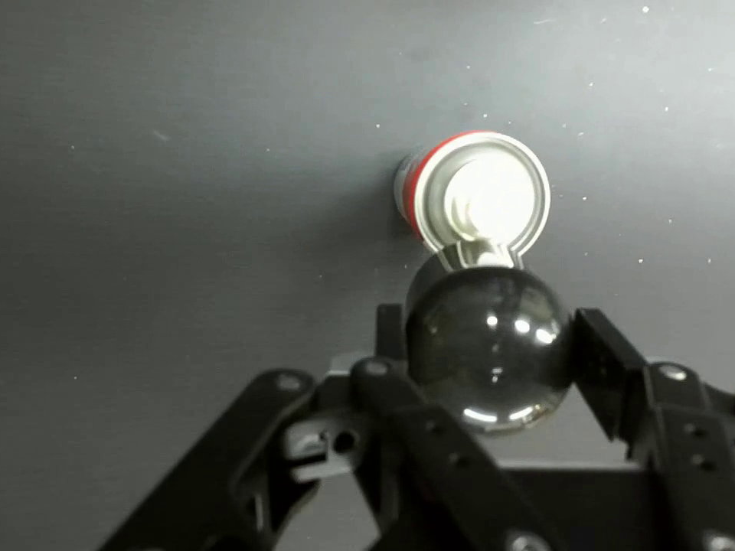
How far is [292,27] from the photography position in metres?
0.33

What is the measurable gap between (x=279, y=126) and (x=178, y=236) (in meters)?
0.09

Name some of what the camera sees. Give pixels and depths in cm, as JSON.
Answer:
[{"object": "lid", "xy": [491, 353], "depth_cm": 15.2}, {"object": "bottle", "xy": [436, 190], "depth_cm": 19.7}]

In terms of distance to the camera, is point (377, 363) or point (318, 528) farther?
point (318, 528)

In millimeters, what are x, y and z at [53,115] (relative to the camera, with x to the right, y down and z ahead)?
(-184, -94, 338)

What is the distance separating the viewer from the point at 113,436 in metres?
0.38

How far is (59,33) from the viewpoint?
12.97 inches

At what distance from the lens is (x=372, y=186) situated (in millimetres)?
347

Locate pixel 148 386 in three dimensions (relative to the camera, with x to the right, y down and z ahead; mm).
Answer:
(-142, 72, 371)

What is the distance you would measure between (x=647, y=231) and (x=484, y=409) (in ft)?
0.84

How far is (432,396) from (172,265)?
0.25m

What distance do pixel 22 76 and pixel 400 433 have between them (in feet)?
1.13

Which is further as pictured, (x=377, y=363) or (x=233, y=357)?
(x=233, y=357)

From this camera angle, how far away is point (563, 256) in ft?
1.17

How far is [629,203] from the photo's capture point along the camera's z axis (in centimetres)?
34.9

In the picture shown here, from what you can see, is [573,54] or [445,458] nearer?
[445,458]

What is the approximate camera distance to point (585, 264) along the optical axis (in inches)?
14.06

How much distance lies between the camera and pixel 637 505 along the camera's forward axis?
0.281 ft
